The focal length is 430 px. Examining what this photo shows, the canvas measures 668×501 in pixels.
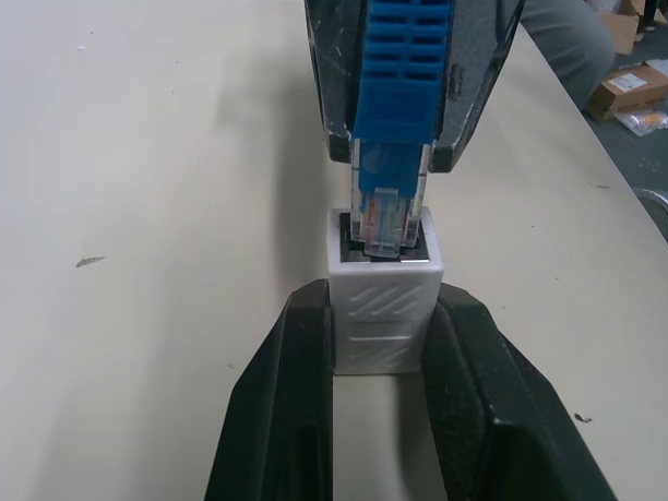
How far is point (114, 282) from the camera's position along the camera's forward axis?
0.12m

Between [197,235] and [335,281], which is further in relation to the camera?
[197,235]

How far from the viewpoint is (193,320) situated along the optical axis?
0.373 ft

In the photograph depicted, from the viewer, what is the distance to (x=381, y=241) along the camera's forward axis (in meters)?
0.08

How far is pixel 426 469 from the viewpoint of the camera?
8.7 cm

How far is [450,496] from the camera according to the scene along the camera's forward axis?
0.242 ft

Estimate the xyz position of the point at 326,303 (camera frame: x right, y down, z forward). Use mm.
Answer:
(-1, 10, 81)

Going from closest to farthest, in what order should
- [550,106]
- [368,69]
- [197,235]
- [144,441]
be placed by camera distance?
[368,69] < [144,441] < [197,235] < [550,106]

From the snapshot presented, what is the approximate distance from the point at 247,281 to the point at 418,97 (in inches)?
2.93

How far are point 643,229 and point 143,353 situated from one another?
15.6 cm

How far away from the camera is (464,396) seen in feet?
0.21

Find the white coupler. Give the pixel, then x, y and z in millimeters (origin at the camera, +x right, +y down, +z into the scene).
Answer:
(383, 290), at (9, 7, 78)

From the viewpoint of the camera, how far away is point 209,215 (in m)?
0.14

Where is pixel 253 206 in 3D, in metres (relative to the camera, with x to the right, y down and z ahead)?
(-0.026, -0.014, 0.143)

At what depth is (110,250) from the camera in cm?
13.1

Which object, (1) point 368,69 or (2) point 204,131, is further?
(2) point 204,131

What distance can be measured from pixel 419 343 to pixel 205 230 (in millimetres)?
79

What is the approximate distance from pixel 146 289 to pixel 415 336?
7.7 cm
